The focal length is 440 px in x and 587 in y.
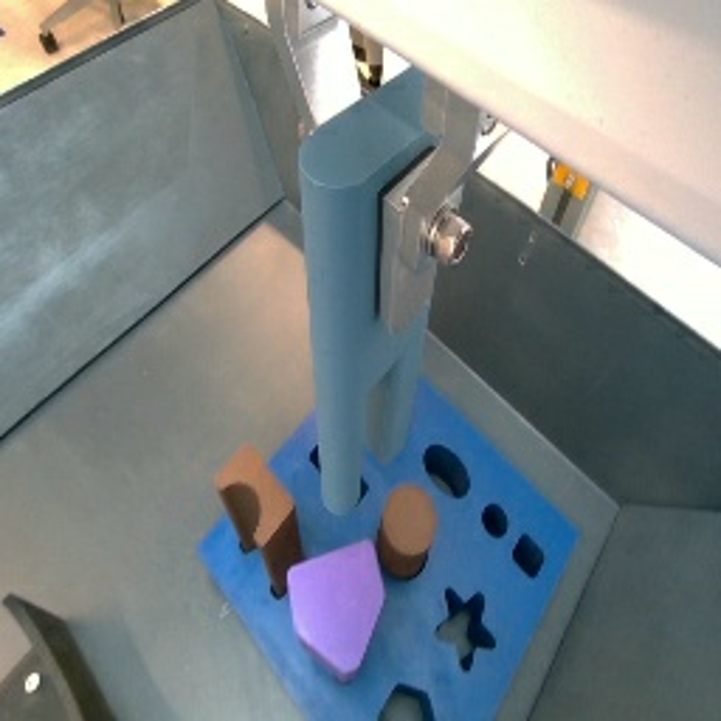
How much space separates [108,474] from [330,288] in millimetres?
404

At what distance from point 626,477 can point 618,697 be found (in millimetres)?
155

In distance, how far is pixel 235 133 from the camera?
0.570m

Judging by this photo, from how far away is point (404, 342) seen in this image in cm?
17.1

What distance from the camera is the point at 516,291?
431mm

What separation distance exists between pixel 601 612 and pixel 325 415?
1.109 ft

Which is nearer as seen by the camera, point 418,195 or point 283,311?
point 418,195

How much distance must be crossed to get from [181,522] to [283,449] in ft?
0.383

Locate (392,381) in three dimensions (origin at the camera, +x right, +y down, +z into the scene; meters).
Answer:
(0.017, 0.007, 0.187)

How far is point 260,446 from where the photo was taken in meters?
0.454

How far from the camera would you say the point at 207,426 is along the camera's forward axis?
0.461m

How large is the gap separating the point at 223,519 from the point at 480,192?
1.063ft

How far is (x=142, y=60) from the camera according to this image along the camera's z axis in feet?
1.651

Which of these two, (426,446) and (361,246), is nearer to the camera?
(361,246)

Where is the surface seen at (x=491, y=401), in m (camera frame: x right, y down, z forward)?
(0.152, 0.034, 0.481)

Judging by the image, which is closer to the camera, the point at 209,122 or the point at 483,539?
the point at 483,539

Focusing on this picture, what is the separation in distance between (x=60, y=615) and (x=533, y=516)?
16.43 inches

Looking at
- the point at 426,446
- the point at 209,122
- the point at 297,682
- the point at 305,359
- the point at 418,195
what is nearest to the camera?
the point at 418,195

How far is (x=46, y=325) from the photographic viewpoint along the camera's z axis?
0.463 metres

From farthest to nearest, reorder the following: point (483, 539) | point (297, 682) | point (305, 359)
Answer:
point (305, 359)
point (483, 539)
point (297, 682)

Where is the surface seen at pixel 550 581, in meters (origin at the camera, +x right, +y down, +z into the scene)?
(0.161, 0.135, 0.355)

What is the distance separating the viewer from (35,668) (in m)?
0.356

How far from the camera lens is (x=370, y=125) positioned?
11.7 cm
